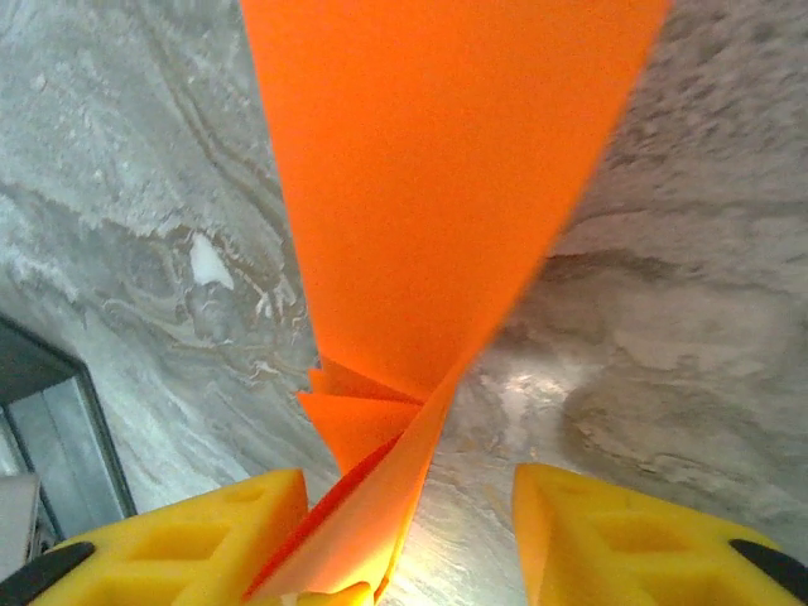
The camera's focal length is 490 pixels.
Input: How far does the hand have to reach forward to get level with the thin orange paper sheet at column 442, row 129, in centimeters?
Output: Approximately 2.5 centimeters.
